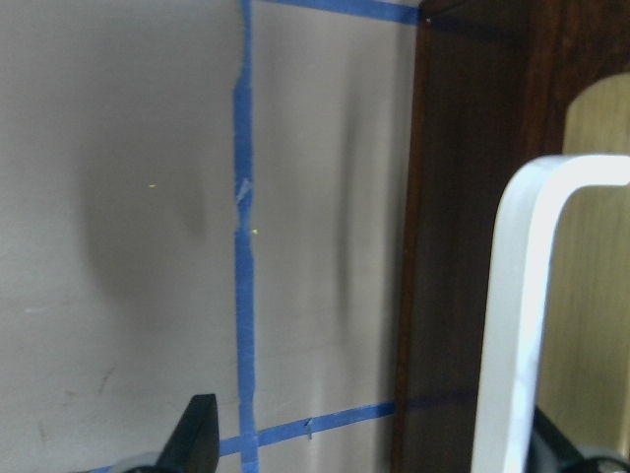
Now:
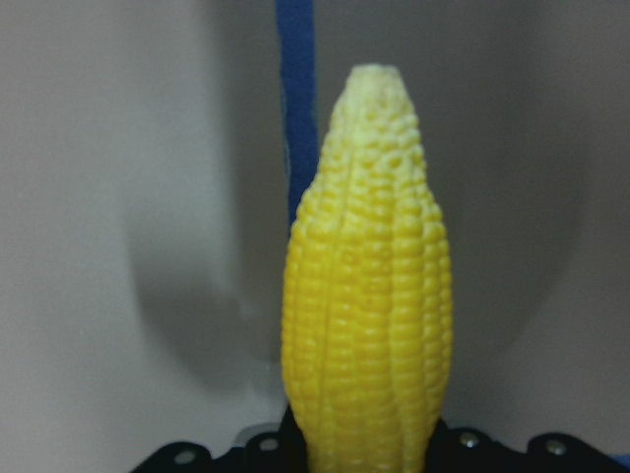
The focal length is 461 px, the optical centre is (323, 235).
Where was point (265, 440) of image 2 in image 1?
on the gripper
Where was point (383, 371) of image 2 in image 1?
out of view
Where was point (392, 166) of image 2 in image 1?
out of view
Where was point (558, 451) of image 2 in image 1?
on the gripper
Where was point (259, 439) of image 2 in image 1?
on the gripper
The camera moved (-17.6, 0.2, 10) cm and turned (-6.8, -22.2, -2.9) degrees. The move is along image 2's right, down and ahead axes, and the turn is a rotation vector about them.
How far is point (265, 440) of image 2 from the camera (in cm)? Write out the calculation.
Match in image 1: it moves with the camera, so can't triangulate
Estimated depth ≈ 11.1 cm
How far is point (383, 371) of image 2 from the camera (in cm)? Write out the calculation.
Match in image 1: out of view, so can't triangulate
Estimated depth ≈ 10.8 cm
